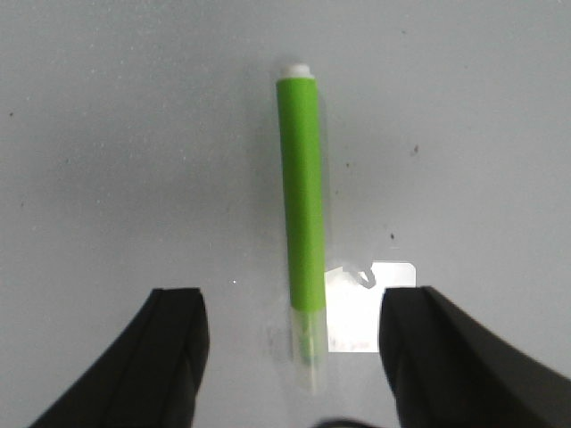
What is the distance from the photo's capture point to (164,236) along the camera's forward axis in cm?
19.4

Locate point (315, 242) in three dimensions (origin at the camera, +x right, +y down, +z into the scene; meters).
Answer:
(0.011, 0.016, 0.186)

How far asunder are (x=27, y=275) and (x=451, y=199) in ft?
0.62

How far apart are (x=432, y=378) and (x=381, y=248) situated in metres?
0.11

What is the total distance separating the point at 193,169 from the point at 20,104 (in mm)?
79

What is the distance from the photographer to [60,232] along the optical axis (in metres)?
0.20

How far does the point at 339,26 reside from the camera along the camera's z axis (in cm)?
18.4

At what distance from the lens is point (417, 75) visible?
185 mm

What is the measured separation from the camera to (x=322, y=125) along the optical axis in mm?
188

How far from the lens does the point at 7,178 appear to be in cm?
19.3

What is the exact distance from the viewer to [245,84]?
0.19 meters

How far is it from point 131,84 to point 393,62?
0.366 feet

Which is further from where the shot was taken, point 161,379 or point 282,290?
point 282,290

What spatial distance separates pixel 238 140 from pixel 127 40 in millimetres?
63

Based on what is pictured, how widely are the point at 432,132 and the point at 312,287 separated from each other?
0.08 m

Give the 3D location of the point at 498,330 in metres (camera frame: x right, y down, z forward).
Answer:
(0.093, 0.056, 0.195)

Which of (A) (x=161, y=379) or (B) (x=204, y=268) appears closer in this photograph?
(A) (x=161, y=379)

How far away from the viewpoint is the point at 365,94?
7.33 inches

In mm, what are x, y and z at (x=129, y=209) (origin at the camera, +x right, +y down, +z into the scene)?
(-70, 2, 193)

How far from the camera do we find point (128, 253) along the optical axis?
0.20 meters
